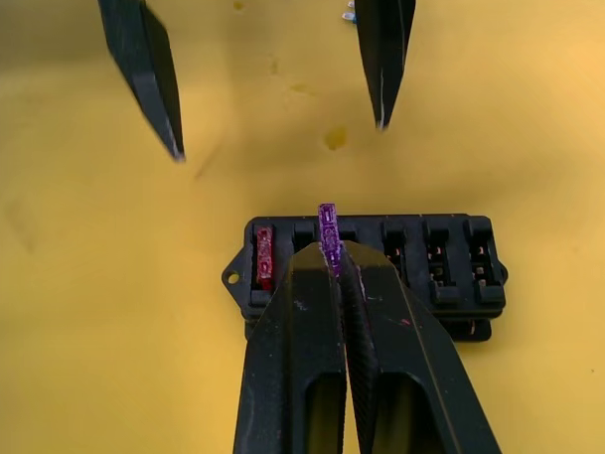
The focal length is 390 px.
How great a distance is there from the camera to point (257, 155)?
0.584 ft

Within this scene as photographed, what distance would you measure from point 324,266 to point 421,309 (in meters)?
0.02

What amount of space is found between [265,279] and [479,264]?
75mm

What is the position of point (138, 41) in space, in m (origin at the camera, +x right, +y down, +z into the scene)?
(-0.051, -0.058, 0.118)

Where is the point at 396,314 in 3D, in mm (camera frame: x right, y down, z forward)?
(16, 15, 68)

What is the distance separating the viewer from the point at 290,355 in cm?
6.1

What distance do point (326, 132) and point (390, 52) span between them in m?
0.06

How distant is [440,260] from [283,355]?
3.55 inches

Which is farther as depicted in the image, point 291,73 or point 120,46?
point 291,73

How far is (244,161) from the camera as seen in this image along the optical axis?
0.18m

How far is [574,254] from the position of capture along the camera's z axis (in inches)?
6.10

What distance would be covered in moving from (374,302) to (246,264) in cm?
7.4

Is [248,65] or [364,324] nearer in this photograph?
[364,324]

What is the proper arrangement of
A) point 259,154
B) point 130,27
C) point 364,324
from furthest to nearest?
point 259,154 > point 130,27 > point 364,324

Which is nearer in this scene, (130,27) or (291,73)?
(130,27)

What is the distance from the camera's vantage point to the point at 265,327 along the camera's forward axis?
6.8cm

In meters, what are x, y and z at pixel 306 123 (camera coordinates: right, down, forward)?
(0.002, -0.049, 0.183)

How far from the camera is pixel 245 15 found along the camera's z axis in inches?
8.24

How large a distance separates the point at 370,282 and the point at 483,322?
0.296 feet

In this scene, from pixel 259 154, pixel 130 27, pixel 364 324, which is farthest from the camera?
pixel 259 154

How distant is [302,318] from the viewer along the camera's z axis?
66 mm

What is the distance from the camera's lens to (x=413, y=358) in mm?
62

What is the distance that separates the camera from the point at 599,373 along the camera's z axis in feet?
0.46
